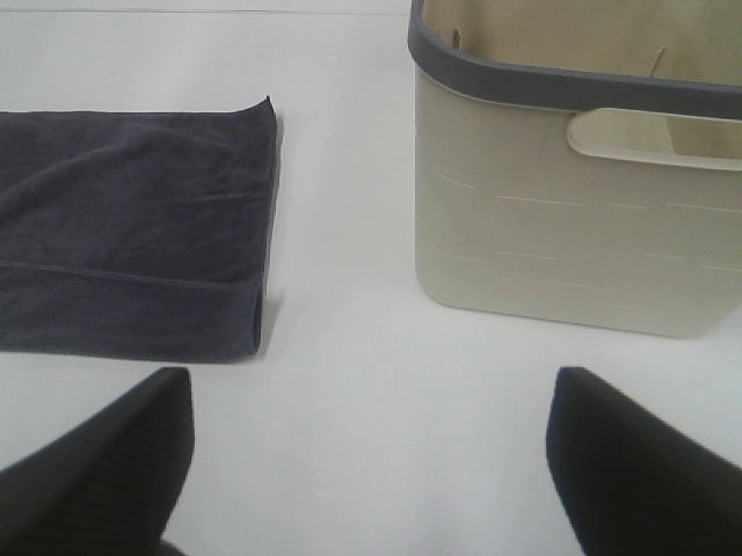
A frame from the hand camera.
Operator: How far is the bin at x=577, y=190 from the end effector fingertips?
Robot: roughly 216 mm
